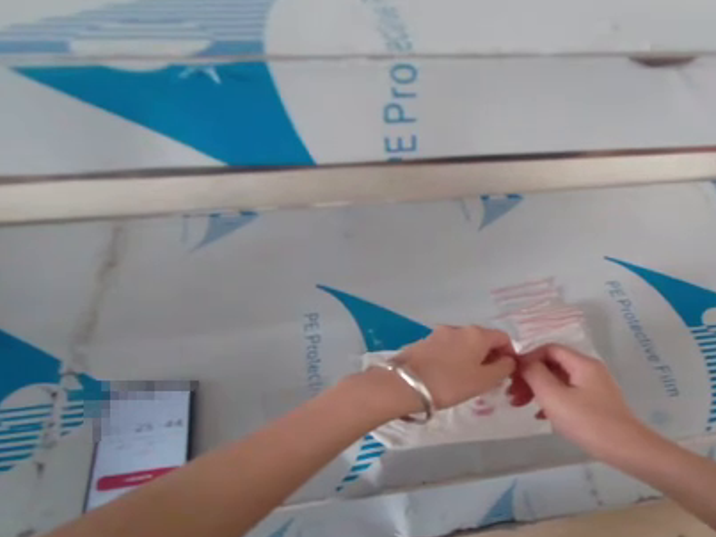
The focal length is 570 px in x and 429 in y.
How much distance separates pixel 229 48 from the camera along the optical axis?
13.4 cm

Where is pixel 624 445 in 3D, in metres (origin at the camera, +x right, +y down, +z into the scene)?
(0.156, 0.139, 0.298)

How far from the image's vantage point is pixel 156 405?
0.562 metres

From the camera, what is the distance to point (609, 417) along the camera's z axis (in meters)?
0.312

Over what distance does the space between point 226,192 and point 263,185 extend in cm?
5.3

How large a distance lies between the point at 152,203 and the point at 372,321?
363 millimetres

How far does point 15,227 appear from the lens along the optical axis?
2.619ft

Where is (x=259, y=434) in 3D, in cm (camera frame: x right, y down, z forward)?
(-4.4, 10.3, 26.8)

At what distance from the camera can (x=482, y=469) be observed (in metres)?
0.476

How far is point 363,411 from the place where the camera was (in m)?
0.293

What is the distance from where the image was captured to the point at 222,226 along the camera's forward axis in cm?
77.1

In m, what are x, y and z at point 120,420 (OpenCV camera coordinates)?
(-0.208, 0.186, 0.556)

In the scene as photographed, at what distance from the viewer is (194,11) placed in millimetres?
152

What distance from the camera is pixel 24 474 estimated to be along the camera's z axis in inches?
20.46
